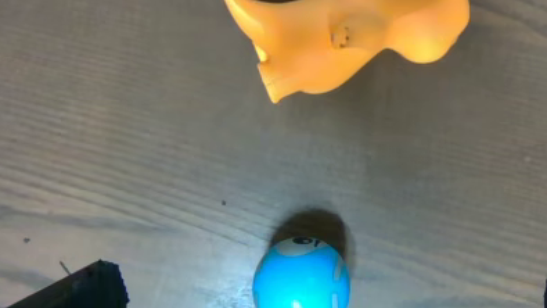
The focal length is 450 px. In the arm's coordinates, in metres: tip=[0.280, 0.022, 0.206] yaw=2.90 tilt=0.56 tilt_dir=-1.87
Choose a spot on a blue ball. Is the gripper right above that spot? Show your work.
Blue ball: at (301, 280)
Going straight down, the gripper lands at: (317, 208)
Gap right in the picture ≈ -0.010 m
Gap up in the picture ≈ -0.035 m
Picture right, in the arm's axes = (cos(yaw), sin(yaw)) = (cos(2.90), sin(2.90)) = (-0.971, 0.239)
Picture up, in the arm's axes = (-sin(yaw), cos(yaw)) = (-0.239, -0.971)
Move = gap right × picture right + gap up × picture up = -0.010 × (-0.971, 0.239) + (-0.035) × (-0.239, -0.971) = (0.018, 0.032) m
Goal = tip + move = (0.280, 0.022) + (0.018, 0.032) = (0.298, 0.054) m
Length of the move = √(0.018² + 0.032²) = 0.037 m
Lined up (within 0.02 m)? 0.037 ≥ 0.02, so no
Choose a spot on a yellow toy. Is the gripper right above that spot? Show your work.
Yellow toy: at (399, 10)
Going straight down, the gripper lands at: (317, 208)
Gap right in the picture ≈ 0.046 m
Gap up in the picture ≈ 0.118 m
Picture right, in the arm's axes = (cos(yaw), sin(yaw)) = (cos(2.90), sin(2.90)) = (-0.971, 0.239)
Picture up, in the arm's axes = (-sin(yaw), cos(yaw)) = (-0.239, -0.971)
Move = gap right × picture right + gap up × picture up = 0.046 × (-0.971, 0.239) + 0.118 × (-0.239, -0.971) = (-0.073, -0.104) m
Goal = tip + move = (0.280, 0.022) + (-0.073, -0.104) = (0.207, -0.082) m
Length of the move = √((-0.073)² + (-0.104)²) = 0.127 m
Lined up (within 0.02 m)? 0.127 ≥ 0.02, so no
